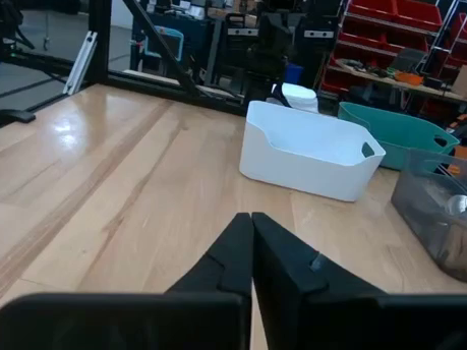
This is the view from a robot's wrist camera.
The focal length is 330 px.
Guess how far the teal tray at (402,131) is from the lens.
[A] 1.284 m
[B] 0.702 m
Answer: B
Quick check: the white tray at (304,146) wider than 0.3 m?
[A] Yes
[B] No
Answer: B
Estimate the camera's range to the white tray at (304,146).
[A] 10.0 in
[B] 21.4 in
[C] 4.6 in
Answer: B
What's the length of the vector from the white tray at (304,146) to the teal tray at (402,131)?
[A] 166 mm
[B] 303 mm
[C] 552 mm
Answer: B
